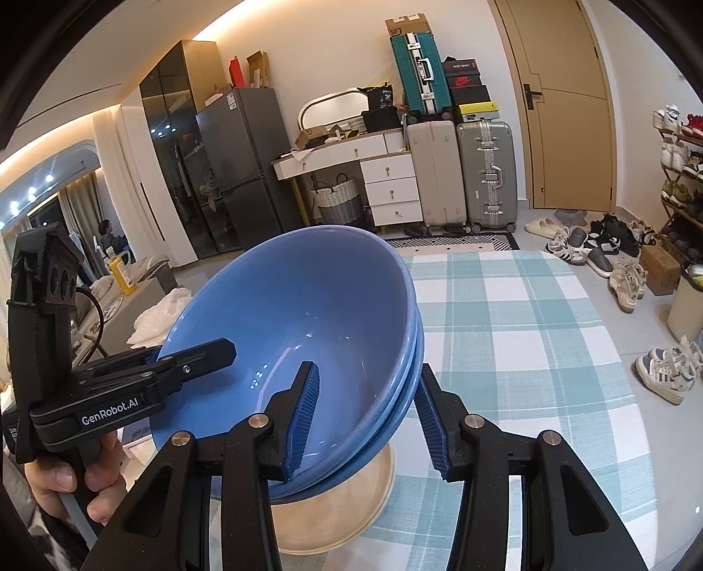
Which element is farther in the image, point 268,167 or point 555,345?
point 268,167

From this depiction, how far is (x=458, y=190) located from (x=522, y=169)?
0.937m

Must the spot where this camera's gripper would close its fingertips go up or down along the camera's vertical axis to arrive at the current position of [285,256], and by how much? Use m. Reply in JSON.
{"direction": "up", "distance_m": 0.074}

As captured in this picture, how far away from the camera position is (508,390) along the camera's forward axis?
1.074 feet

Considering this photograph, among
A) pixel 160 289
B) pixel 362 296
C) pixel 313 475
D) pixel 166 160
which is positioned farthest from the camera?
pixel 166 160

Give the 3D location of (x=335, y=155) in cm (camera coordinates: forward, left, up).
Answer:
(185.5, 21.8, 113.6)

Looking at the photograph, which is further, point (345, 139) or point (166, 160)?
point (166, 160)

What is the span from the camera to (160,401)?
0.116 m

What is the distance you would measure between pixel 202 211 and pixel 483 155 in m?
2.982

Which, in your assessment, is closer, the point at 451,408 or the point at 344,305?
the point at 451,408

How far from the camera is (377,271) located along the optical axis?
16.4 centimetres

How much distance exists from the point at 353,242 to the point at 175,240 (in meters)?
3.973

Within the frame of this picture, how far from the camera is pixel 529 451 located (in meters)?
0.064

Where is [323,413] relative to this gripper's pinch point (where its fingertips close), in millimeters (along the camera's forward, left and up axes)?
(34, 27, -36)

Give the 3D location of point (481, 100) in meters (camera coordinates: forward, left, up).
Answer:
(1.409, -0.861, 1.473)

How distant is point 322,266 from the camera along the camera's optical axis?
0.201 m

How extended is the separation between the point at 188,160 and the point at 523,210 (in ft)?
11.971

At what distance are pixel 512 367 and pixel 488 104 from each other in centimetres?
197.8

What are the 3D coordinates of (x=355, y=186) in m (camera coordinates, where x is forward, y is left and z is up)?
(2.136, 0.064, 0.980)

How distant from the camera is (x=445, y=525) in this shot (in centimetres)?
20.8

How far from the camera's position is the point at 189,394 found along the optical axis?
0.159 metres

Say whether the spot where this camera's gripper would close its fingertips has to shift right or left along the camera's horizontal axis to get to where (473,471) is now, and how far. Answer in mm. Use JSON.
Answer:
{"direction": "right", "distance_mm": 28}

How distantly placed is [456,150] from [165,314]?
1.949 metres

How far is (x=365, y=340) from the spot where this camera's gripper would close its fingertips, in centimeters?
4.9

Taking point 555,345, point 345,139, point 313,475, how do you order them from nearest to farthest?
point 313,475
point 555,345
point 345,139

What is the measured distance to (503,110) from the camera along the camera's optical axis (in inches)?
67.37

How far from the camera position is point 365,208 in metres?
2.276
